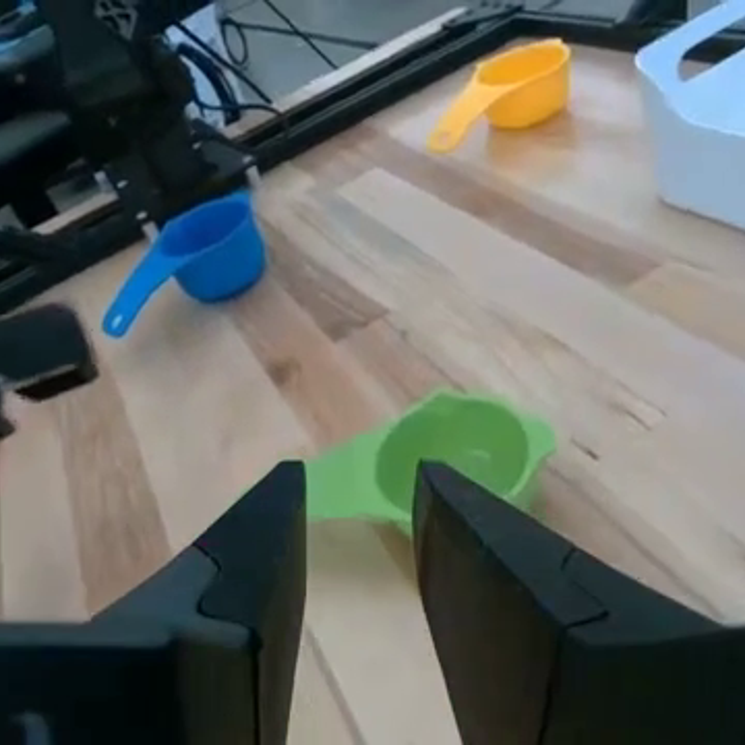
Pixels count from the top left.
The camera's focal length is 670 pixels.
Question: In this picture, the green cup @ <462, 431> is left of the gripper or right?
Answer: From what I can see, right.

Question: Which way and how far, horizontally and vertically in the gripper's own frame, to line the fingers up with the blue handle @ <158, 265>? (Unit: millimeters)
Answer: You'd move 110mm to the left and 33mm down.

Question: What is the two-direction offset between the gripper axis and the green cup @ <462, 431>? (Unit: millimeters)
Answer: Shift 59mm to the right and 67mm down.

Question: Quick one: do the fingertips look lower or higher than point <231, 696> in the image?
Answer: The fingertips are higher in the image.

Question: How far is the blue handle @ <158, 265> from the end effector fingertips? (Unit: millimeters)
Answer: The gap is 383mm.

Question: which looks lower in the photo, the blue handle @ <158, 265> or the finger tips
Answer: The finger tips are lower in the photo.

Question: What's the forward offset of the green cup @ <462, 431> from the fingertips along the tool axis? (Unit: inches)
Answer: 6.6in in the pointing direction.

